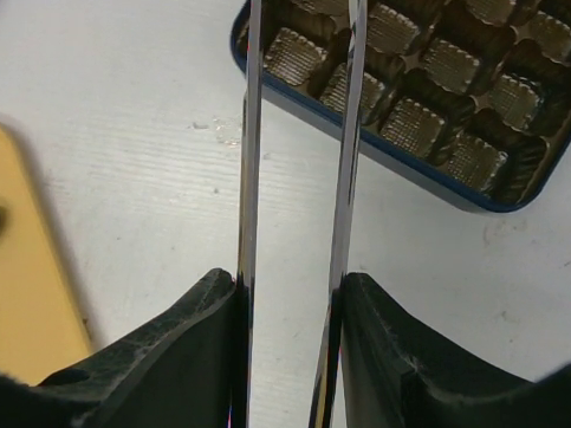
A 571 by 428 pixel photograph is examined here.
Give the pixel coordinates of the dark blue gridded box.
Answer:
(416, 169)

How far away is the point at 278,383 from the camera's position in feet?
1.075

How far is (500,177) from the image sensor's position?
12.11 inches

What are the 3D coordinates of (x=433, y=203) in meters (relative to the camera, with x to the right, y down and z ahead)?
(0.093, -0.006, 0.319)

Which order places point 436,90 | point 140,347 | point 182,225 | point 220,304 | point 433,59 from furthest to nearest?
point 182,225
point 433,59
point 436,90
point 220,304
point 140,347

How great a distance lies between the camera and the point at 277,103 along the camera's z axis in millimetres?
321

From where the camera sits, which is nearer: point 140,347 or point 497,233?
point 140,347

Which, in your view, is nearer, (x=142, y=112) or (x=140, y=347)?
(x=140, y=347)

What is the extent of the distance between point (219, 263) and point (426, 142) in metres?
0.150

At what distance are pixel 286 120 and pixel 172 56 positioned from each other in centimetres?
8.5

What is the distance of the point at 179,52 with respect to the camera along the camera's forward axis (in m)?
0.330

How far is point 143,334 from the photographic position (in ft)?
0.311

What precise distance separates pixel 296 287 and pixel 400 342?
0.786 feet

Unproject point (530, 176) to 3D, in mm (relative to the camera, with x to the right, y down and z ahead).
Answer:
(131, -20, 271)

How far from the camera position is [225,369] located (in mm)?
122

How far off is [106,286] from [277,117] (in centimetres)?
15.5

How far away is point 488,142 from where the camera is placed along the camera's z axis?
309mm

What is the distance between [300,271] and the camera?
1.070 feet
